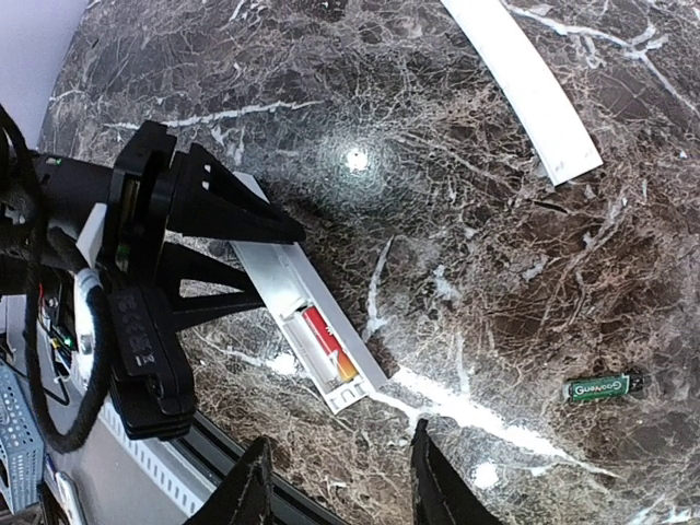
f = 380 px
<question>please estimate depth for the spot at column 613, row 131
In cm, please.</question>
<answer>Approximately 14.4 centimeters</answer>
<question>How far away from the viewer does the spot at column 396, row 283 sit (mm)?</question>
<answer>Approximately 197 millimeters</answer>
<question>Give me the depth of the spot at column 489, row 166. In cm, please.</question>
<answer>Approximately 17.4 centimeters</answer>
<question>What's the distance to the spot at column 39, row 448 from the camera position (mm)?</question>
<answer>Approximately 454 millimeters</answer>
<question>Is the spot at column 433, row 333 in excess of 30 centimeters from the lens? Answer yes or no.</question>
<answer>No</answer>
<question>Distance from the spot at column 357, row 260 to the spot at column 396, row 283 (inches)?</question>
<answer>Approximately 1.0 inches</answer>
